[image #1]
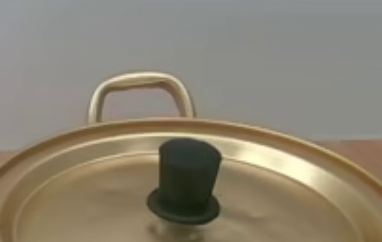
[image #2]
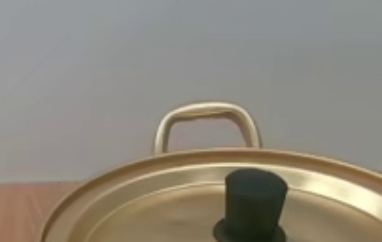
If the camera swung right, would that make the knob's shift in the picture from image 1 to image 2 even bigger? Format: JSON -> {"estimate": "no"}
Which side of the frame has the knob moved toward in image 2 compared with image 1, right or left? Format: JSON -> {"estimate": "right"}
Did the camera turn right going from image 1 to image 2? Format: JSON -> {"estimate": "no"}
